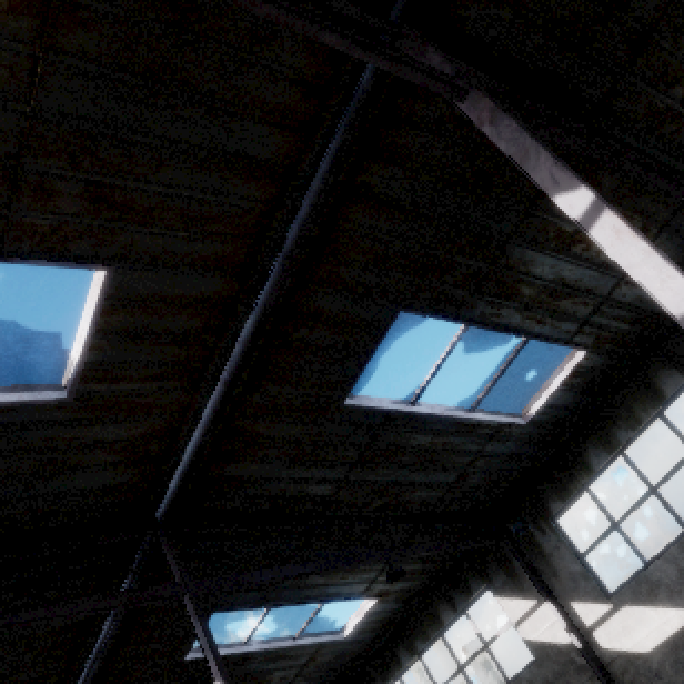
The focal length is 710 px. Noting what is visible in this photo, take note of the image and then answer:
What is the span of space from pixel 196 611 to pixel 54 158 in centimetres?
666

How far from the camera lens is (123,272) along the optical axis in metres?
8.01

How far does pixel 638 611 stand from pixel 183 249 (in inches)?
430

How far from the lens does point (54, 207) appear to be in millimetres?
7108

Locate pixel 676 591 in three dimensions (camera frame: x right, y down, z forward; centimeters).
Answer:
(631, 475, 1248)

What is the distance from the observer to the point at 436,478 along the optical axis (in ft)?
45.7

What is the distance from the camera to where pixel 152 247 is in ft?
26.3

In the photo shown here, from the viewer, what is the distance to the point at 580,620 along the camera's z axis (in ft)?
45.8

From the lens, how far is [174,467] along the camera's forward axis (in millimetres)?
10885

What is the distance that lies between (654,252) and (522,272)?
5.70 metres

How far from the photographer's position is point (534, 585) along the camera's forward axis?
1467 cm

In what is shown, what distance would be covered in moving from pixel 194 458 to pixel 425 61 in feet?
20.5

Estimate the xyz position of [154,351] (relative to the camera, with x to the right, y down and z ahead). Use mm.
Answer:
(-2301, 215, 9038)

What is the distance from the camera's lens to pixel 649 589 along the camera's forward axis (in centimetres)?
1289

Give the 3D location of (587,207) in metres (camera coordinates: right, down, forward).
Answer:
(1.93, -0.99, 5.70)

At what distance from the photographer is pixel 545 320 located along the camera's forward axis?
11858 millimetres
